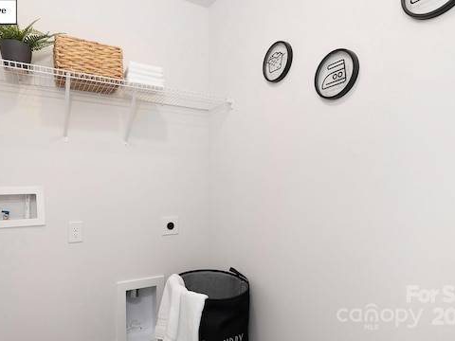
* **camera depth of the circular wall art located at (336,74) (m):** 1.59
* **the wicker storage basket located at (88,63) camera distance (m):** 1.86
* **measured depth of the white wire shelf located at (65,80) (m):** 1.86
